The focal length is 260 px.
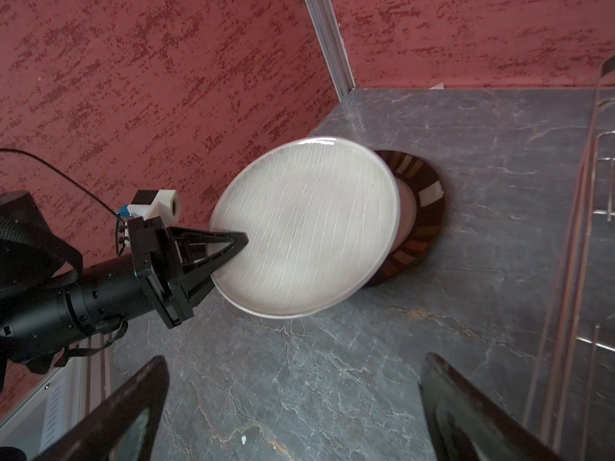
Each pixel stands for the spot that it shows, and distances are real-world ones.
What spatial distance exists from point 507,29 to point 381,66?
9.05 inches

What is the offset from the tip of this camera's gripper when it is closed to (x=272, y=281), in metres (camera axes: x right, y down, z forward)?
(-0.027, -0.003, 0.154)

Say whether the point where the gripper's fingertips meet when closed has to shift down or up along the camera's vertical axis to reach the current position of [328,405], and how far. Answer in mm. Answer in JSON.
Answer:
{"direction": "down", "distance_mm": 107}

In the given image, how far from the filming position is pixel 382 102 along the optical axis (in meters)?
0.527

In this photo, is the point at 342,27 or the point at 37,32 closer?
the point at 37,32

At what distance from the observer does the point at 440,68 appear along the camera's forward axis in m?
0.479

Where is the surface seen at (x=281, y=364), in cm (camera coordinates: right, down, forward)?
(-3.0, 14.2, 29.5)

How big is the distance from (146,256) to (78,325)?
75 mm

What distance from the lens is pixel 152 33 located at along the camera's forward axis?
0.394 m

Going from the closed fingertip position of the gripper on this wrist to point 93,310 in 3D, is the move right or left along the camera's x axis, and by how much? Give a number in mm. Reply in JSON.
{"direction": "left", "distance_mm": 169}

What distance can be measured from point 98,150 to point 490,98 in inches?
24.52

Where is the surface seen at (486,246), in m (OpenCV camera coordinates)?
(0.183, 0.015, 0.281)

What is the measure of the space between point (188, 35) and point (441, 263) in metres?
0.511

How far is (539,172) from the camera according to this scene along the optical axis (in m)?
0.305

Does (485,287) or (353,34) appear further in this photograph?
(353,34)

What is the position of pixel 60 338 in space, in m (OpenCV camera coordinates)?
(-0.198, 0.081, 0.196)

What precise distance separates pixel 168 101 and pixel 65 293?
1.192ft

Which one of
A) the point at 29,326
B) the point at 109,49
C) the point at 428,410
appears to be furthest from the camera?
the point at 109,49

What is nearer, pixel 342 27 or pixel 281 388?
pixel 281 388

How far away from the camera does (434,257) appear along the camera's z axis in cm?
29.7

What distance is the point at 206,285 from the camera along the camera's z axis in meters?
0.254

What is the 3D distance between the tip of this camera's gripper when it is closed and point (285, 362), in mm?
220

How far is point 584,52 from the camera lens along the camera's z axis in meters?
0.344

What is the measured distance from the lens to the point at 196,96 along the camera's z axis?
1.532 ft

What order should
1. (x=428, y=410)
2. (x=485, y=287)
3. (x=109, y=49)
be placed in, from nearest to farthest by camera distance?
(x=428, y=410) → (x=485, y=287) → (x=109, y=49)

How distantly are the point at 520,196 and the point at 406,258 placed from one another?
142mm

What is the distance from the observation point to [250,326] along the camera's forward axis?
13.55 inches
